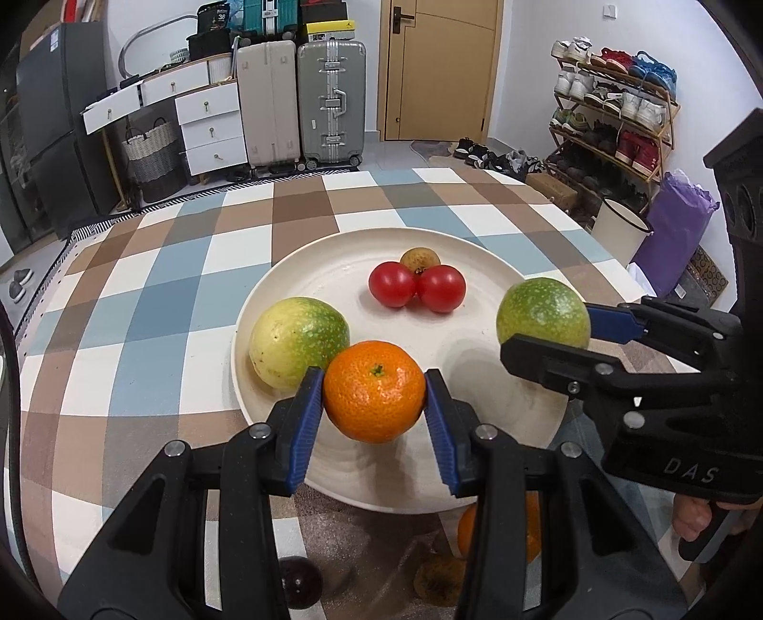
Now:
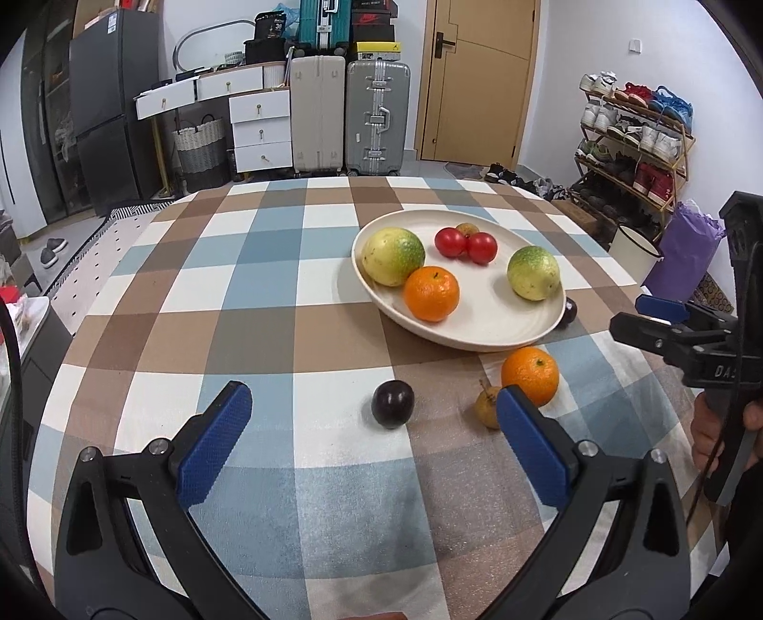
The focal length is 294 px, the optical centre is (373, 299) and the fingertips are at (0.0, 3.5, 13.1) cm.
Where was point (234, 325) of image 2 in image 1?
[120, 441]
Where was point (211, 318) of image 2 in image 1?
[100, 428]
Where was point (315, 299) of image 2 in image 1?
[203, 402]
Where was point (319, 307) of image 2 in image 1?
[206, 418]
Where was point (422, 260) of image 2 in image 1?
[345, 342]
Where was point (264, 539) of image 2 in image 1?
out of view
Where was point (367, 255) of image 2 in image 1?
[256, 362]
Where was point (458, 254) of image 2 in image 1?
[406, 303]
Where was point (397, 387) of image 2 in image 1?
[295, 571]
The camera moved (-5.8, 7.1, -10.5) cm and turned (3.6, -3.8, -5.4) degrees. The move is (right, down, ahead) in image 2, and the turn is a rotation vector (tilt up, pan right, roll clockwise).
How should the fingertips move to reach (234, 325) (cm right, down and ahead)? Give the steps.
Same point in image 1: (120, 441)
Lens distortion: too large to triangulate
Depth ≈ 24.5 cm
Right of the camera ≈ -12.5 cm
Down from the camera ≈ 2.4 cm
From the fingertips = (right, down, depth) - fingertips = (-12.5, 2.4, 24.5) - (0.0, 3.5, 13.1) = (-12.5, -1.1, 11.4) cm
If I closed now, would that point be between the fingertips? no
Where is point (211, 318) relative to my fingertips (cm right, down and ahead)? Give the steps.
Same point in image 1: (100, 428)
Lens distortion: too large to triangulate
Depth ≈ 24.9 cm
Right of the camera ≈ -15.4 cm
Down from the camera ≈ 1.8 cm
From the fingertips = (right, down, depth) - fingertips = (-15.4, 1.8, 24.9) - (0.0, 3.5, 13.1) = (-15.4, -1.7, 11.8) cm
If I closed now, would that point be between the fingertips? no
